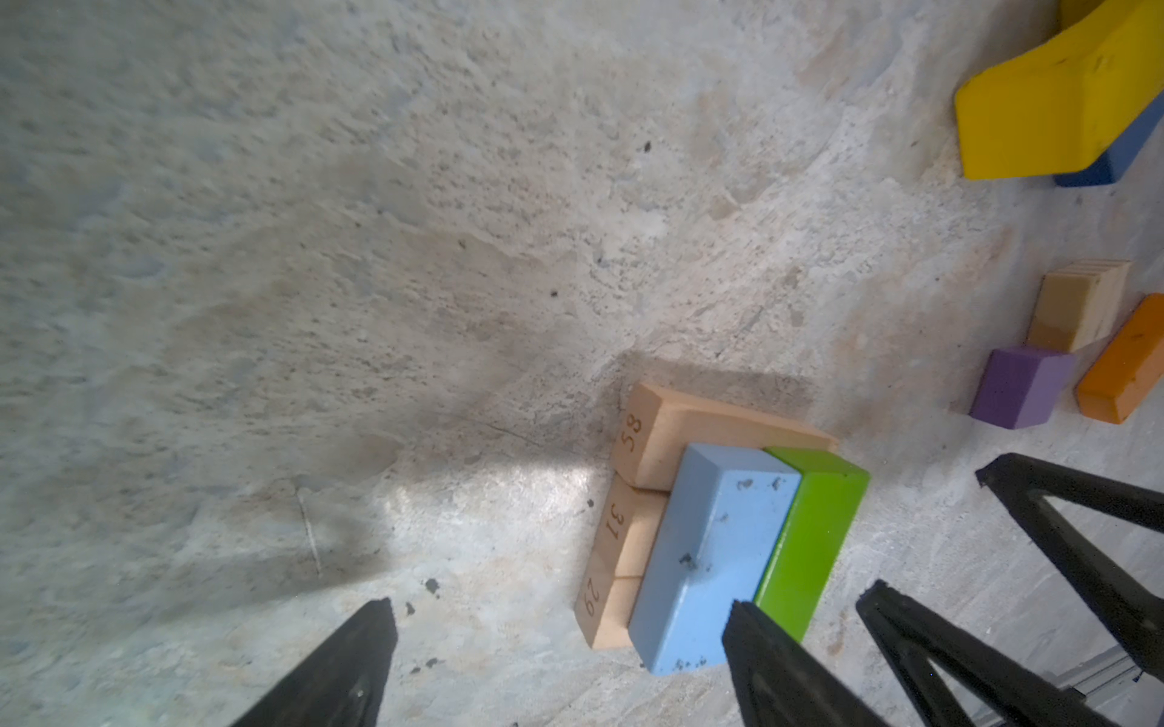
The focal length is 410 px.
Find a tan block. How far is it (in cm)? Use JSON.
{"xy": [632, 511], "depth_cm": 11.3}
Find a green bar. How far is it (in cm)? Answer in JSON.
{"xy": [834, 483], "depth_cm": 11.4}
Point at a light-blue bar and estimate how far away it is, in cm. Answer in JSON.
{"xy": [733, 493], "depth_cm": 10.1}
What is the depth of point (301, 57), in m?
0.072
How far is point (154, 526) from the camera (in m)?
0.086
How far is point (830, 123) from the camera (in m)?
0.113
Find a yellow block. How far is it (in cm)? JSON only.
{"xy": [1044, 109], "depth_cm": 11.2}
